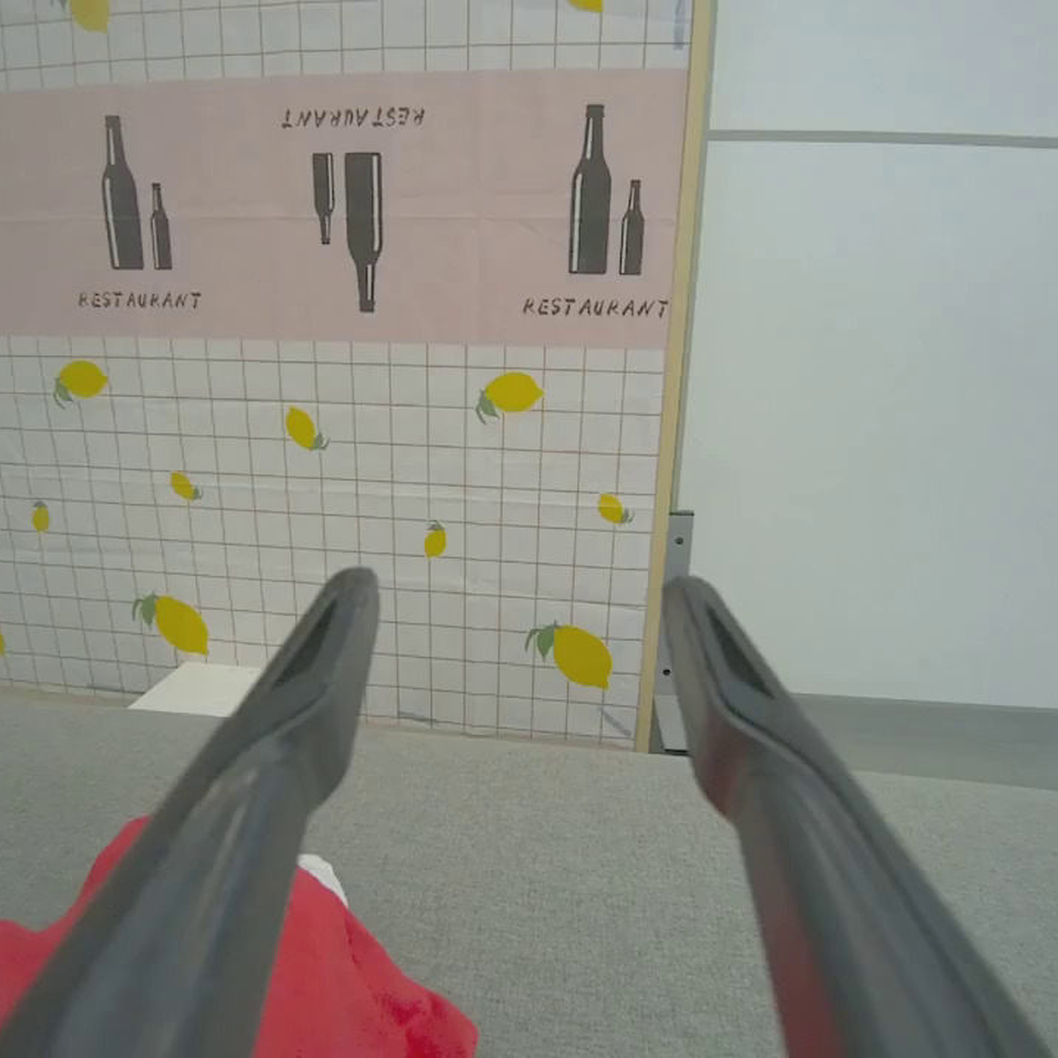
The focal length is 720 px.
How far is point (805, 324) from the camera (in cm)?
95.4
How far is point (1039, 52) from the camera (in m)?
0.831
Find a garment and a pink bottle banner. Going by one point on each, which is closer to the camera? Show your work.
Garment: at (348, 1011), depth ≈ 23.3 cm
Pink bottle banner: at (360, 207), depth ≈ 86.9 cm
Compare the depths: 23.3 < 86.9
Closer: garment
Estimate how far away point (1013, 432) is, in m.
0.953
